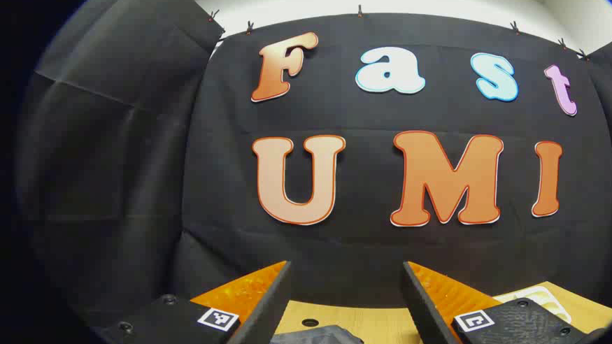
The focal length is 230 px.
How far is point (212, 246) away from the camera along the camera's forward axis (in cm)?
75.2

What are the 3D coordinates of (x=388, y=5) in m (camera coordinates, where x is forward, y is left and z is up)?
(0.659, -0.311, 0.821)

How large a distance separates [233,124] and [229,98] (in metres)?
0.121

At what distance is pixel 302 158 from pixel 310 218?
209 mm

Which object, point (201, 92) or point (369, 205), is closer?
point (369, 205)

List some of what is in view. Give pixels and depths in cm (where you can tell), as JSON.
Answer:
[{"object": "bookshelf", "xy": [532, 296]}, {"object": "wooden table", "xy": [389, 331], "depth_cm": 48.0}]

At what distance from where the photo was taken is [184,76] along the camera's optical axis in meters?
0.770

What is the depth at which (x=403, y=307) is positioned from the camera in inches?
24.07

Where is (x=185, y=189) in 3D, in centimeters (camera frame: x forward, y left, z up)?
(77.5, 47.0, -7.5)

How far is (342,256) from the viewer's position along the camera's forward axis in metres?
0.657

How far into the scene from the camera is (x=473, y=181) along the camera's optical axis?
20.92 inches

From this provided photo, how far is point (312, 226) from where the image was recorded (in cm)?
67.2

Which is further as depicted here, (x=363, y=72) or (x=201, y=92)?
(x=201, y=92)

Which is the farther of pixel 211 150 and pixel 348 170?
pixel 211 150

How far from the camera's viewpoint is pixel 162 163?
712 mm

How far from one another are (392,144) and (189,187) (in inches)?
28.76

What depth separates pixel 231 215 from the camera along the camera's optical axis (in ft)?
2.412

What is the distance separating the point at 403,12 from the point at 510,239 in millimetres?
1084
